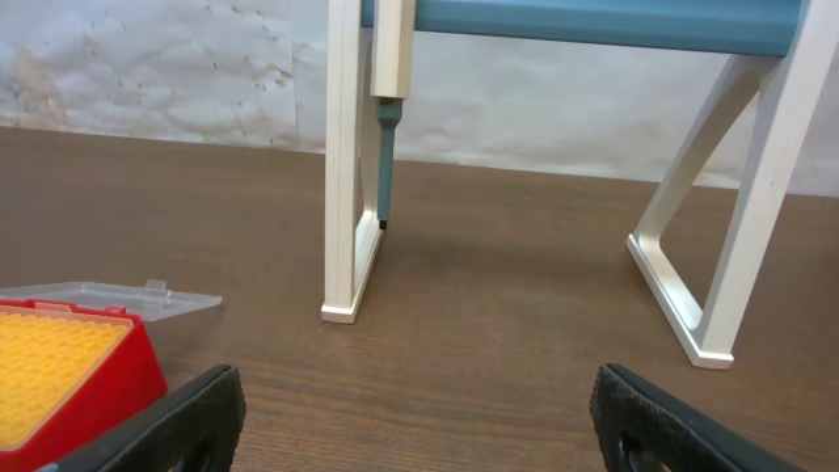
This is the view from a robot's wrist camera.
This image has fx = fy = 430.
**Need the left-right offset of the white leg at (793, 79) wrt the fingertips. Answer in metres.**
0.211 metres to the right

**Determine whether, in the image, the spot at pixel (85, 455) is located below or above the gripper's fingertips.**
below

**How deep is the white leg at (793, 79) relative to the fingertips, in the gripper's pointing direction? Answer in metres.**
about 0.188 metres

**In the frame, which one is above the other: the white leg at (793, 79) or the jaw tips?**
the white leg at (793, 79)

